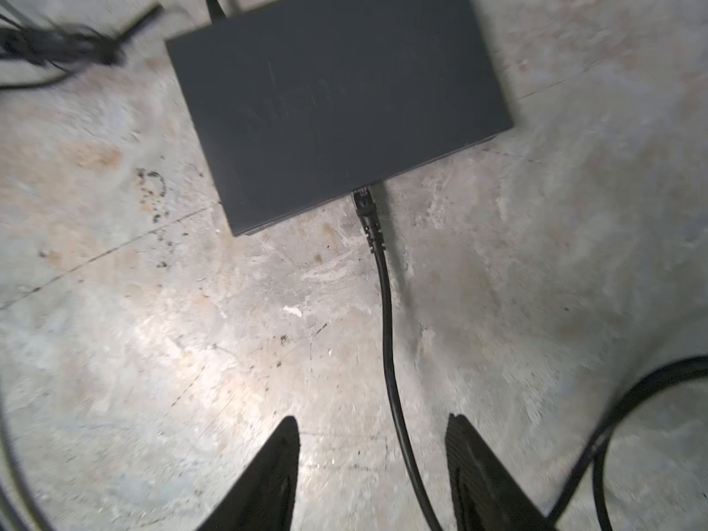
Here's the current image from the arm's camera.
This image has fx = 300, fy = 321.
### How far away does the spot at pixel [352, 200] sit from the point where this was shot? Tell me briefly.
Close to 6.5 inches.

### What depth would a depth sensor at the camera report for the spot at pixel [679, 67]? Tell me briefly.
Somewhere near 6.9 inches.

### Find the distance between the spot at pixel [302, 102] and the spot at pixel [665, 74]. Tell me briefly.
It comes to 9.0 inches.

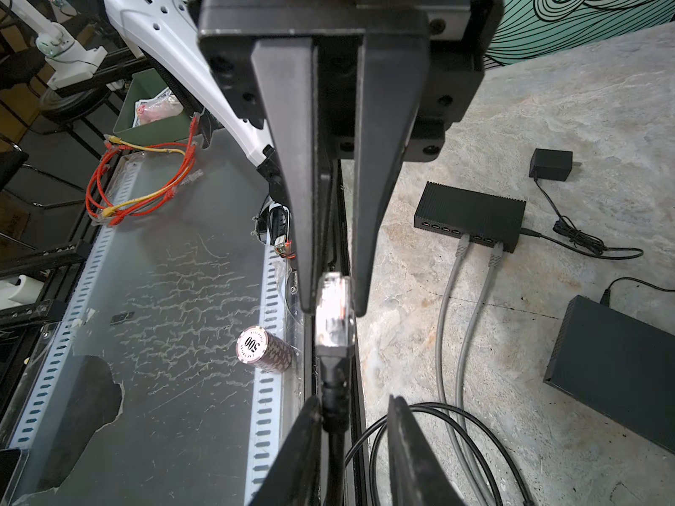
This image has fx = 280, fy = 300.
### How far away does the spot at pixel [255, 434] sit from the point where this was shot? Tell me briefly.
Close to 14.1 inches.

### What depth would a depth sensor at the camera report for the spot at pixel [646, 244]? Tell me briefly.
Somewhere near 13.4 inches.

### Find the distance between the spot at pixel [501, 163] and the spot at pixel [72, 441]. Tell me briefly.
It comes to 29.0 inches.

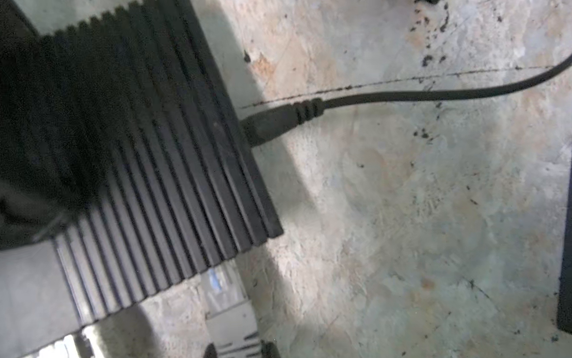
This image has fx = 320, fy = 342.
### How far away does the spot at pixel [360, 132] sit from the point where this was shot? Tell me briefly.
Close to 4.7 inches.

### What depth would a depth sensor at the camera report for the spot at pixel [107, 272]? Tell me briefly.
Somewhere near 2.7 inches.

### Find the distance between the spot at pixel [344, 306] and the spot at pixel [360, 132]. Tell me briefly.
It comes to 2.3 inches.

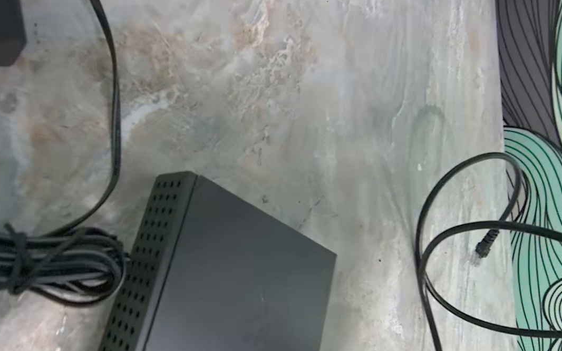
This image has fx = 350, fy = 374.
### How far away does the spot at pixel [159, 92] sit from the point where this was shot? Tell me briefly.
Close to 5.8 inches.

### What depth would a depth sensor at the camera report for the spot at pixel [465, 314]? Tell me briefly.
Somewhere near 16.8 inches.

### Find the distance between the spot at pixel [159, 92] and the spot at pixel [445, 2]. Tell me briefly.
It comes to 15.2 inches.

